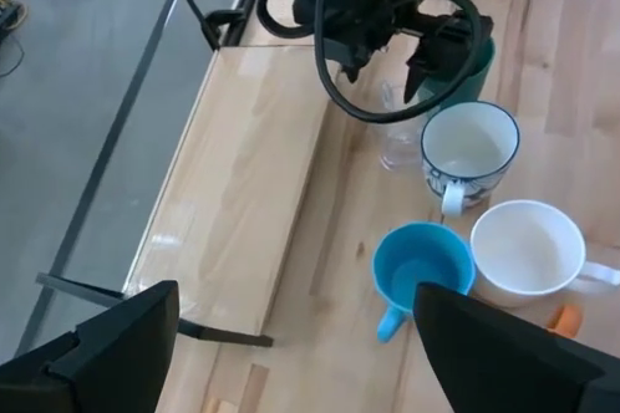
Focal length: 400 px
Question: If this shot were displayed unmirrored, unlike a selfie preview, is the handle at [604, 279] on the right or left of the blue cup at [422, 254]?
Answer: Right.

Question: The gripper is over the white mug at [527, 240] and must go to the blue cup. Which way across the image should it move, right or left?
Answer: Left.

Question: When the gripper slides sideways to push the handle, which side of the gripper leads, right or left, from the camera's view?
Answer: Right.

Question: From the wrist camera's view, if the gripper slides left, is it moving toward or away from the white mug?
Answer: Away from.

